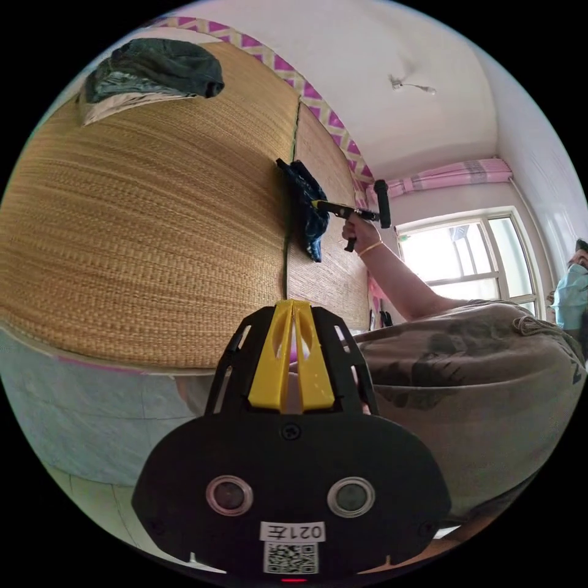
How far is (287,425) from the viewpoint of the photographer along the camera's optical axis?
50 millimetres

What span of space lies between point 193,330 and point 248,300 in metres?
0.17

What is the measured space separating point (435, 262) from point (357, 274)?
4.741 ft

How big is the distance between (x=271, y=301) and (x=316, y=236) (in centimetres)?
32.9

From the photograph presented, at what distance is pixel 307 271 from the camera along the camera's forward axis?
709 mm

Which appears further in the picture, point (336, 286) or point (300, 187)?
point (336, 286)

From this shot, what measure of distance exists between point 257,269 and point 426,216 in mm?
2382

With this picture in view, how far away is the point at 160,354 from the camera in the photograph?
0.831 ft

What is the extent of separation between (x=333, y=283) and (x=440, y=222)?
2.06 metres

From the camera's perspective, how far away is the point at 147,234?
0.837 feet

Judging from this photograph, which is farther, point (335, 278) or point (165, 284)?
point (335, 278)

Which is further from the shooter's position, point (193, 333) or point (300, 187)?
point (300, 187)

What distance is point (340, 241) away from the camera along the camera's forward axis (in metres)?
1.04

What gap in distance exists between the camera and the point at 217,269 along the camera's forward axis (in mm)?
383

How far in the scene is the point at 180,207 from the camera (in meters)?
0.31

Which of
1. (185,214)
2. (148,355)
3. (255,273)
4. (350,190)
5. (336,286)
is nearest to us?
(148,355)

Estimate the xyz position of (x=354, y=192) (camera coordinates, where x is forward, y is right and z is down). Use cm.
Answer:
(169.3, 67.1, -122.0)

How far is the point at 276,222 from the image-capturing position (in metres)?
0.57

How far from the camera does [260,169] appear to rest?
51.7 cm

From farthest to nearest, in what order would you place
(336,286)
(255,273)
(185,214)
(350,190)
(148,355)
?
(350,190)
(336,286)
(255,273)
(185,214)
(148,355)

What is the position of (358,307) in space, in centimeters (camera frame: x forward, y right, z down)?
(119.6, 44.8, 5.3)

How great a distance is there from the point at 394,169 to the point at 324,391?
2.92m

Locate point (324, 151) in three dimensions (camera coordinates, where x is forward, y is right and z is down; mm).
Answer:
(1171, 251, -1288)
